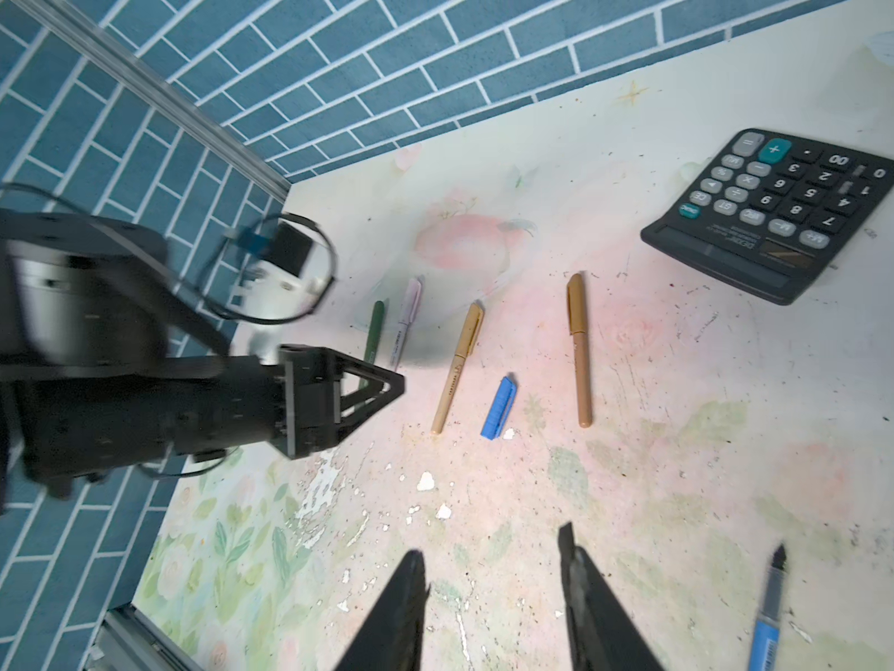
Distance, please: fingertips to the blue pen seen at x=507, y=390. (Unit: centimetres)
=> 27.2 cm
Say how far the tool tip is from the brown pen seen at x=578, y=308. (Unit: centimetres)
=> 29.1 cm
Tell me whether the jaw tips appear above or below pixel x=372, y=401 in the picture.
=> below
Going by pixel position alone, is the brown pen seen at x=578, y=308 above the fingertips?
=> yes
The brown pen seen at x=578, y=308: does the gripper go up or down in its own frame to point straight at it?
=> down
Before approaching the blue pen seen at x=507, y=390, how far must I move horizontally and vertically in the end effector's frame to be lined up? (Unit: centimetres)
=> 2.1 cm to the right, then 10.8 cm down
